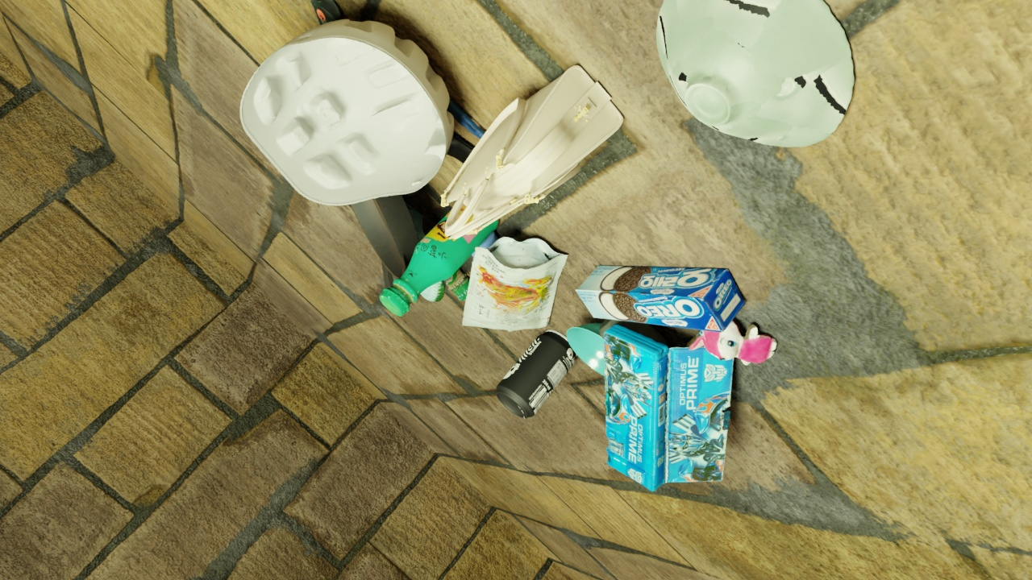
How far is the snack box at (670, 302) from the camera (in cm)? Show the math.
Edge pixels: (576, 294), (744, 300)
Actual size ~ 21.0 cm
Apparent size = sqrt((744 - 576)**2 + (300 - 294)**2) = 168 px
Focal length ~ 740 px
Depth = focal length * actual size / apparent size = 740 * 21.0 / 168 = 92.5 cm
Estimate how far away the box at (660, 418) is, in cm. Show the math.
Edge pixels: (653, 339), (653, 491)
Actual size ~ 20.8 cm
Apparent size = 491 - 339 = 152 px
Depth = focal length * actual size / apparent size = 740 * 20.8 / 152 = 101.3 cm
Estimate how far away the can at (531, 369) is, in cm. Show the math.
Edge pixels: (565, 337), (508, 409)
Actual size ~ 15.8 cm
Apparent size = sqrt((565 - 508)**2 + (409 - 337)**2) = 92 px
Depth = focal length * actual size / apparent size = 740 * 15.8 / 92 = 127.1 cm
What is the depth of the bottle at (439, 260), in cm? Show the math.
Edge pixels: (382, 303), (497, 221)
Actual size ~ 20.6 cm
Apparent size = sqrt((497 - 382)**2 + (303 - 221)**2) = 141 px
Depth = focal length * actual size / apparent size = 740 * 20.6 / 141 = 108.1 cm
